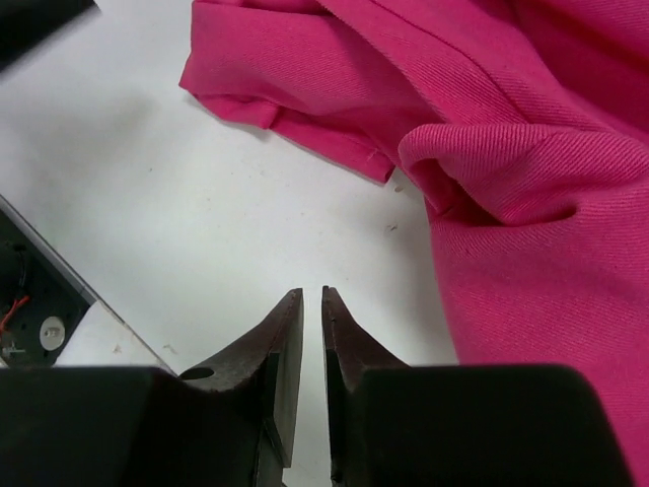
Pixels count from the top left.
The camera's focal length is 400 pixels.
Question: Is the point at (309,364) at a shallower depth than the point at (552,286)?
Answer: no

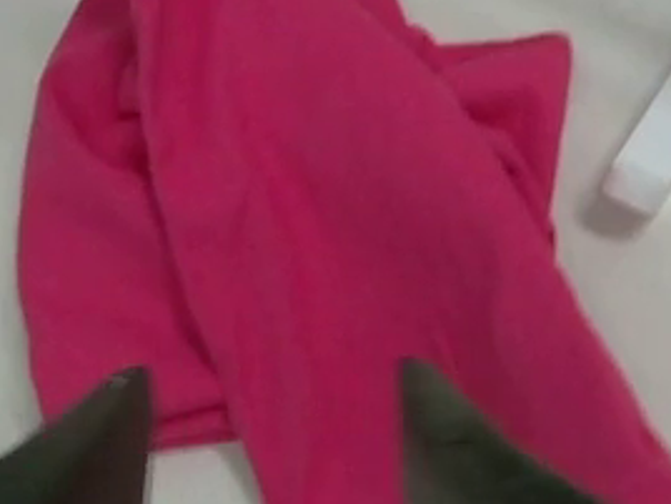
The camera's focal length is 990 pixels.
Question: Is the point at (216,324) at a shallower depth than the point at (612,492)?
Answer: no

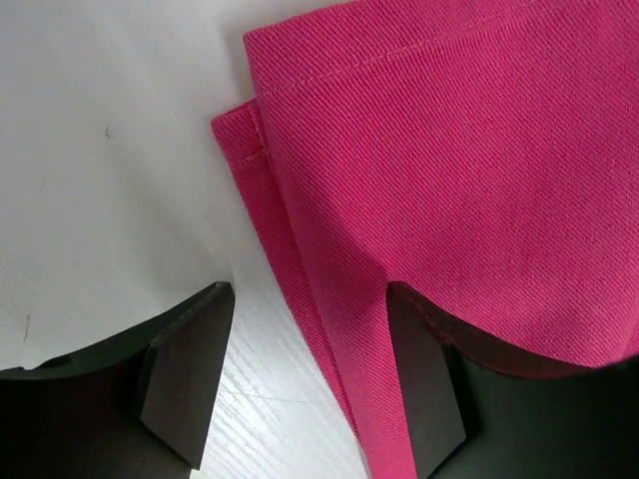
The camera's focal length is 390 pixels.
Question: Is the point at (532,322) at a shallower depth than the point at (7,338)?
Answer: no

